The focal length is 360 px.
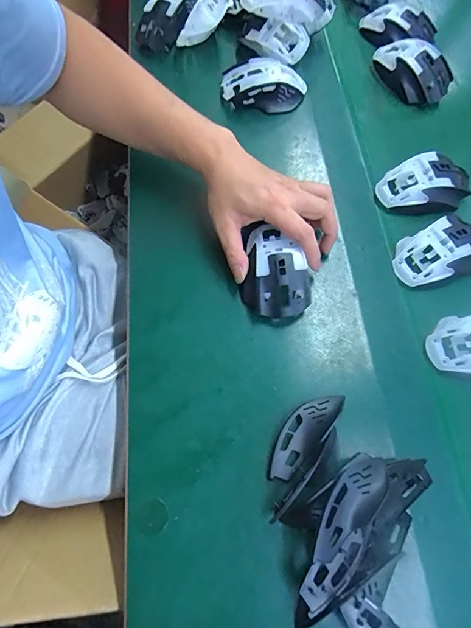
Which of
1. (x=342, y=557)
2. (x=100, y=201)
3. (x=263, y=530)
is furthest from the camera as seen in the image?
(x=100, y=201)

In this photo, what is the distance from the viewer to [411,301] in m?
0.41

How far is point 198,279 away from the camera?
40.8 centimetres

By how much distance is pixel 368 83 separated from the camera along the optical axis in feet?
1.78

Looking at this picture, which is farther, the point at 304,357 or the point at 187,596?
the point at 304,357

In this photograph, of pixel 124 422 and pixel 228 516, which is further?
pixel 124 422

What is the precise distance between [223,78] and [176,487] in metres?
0.52

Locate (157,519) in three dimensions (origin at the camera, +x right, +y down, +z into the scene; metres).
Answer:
(-0.069, 0.181, 0.322)

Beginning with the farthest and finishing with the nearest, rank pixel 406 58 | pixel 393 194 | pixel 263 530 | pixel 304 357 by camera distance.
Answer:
pixel 406 58, pixel 393 194, pixel 304 357, pixel 263 530

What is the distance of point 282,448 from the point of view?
33.7cm

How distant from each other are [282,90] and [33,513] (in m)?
0.61

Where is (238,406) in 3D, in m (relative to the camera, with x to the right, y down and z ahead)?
(0.003, 0.091, 0.355)

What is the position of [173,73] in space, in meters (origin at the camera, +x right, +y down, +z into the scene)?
(-0.092, -0.354, 0.535)

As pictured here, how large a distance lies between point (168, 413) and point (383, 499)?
0.20 metres

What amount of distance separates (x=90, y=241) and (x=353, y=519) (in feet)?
1.50

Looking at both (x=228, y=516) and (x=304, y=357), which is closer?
(x=228, y=516)

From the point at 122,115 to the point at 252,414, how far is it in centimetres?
34.5

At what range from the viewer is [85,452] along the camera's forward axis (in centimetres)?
39.1

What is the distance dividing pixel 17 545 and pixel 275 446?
0.989 feet

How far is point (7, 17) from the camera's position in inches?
11.63

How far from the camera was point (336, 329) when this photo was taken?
0.39 meters

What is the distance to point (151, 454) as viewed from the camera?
0.34 meters

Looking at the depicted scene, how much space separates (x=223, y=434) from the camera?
347mm
